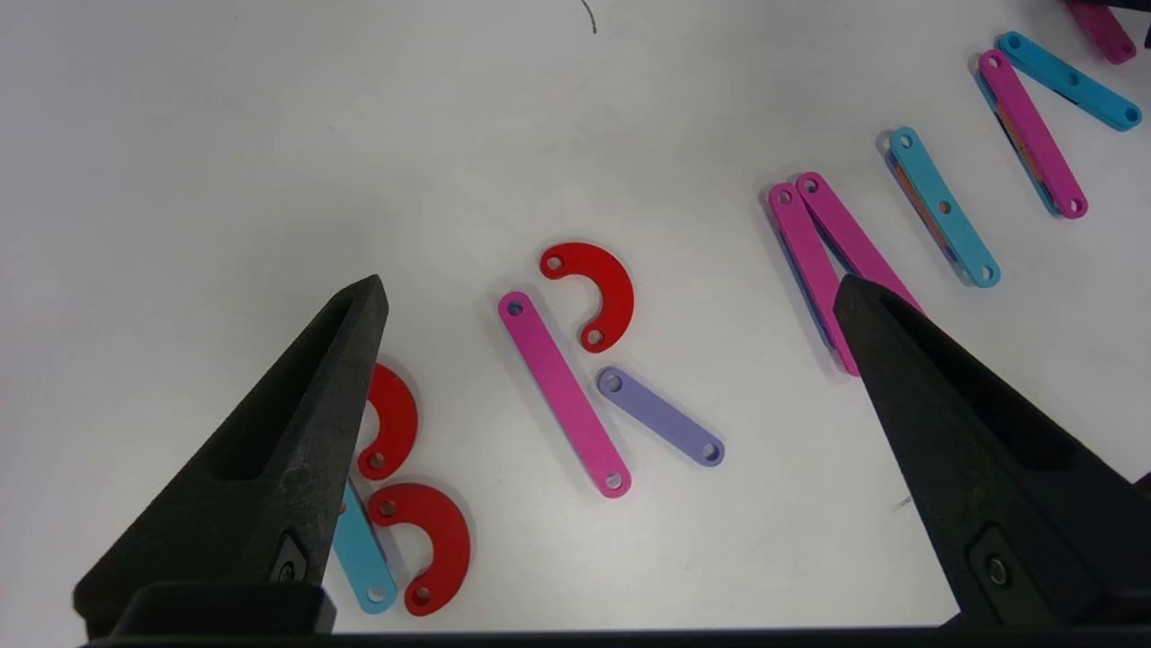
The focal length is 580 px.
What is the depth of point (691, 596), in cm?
33.7
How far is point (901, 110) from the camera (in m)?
0.396
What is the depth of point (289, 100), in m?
0.349
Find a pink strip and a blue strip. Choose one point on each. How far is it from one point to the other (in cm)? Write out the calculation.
Pink strip: at (593, 446), depth ≈ 33.0 cm
Blue strip: at (965, 244), depth ≈ 37.5 cm
Offset across the image ≈ 27.3 cm
Depth offset = 37.5 - 33.0 = 4.5 cm
Total distance = √(offset across the image² + depth offset²) = √(27.3² + 4.5²) = 27.7 cm
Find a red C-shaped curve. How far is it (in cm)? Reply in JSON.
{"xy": [569, 257], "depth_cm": 35.1}
